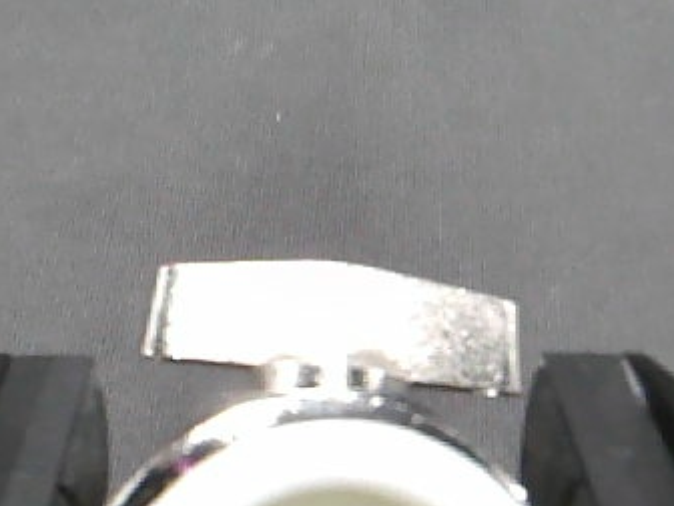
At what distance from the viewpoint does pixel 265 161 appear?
1.705ft

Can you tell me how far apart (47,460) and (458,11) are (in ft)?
1.728

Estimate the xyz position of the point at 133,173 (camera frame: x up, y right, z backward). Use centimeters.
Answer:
(4.1, -10.4, -50.7)

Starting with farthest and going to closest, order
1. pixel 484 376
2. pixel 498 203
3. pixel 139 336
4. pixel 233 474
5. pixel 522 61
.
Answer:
pixel 522 61 → pixel 498 203 → pixel 139 336 → pixel 484 376 → pixel 233 474

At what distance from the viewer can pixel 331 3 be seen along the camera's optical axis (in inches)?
22.82

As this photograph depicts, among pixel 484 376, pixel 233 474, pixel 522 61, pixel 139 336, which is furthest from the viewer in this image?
pixel 522 61

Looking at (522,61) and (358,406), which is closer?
(358,406)

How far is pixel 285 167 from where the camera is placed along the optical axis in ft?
1.702

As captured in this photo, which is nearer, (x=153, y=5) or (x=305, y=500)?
(x=305, y=500)

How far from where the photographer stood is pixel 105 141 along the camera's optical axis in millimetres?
514

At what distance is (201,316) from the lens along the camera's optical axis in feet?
0.464

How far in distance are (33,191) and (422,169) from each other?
0.658 ft

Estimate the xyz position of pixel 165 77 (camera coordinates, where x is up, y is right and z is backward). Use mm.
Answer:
(97, -94, -539)

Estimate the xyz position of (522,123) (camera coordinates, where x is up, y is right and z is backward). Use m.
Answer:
(0.072, 0.103, -0.551)

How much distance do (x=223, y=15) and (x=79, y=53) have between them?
8.6cm

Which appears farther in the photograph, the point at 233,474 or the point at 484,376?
the point at 484,376

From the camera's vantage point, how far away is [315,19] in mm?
572

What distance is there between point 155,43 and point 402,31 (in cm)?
14.3

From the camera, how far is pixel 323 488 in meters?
0.100

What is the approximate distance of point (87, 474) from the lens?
0.347 feet

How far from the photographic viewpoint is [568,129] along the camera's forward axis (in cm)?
55.1

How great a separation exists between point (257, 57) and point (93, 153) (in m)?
0.110

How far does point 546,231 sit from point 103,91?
0.246 m
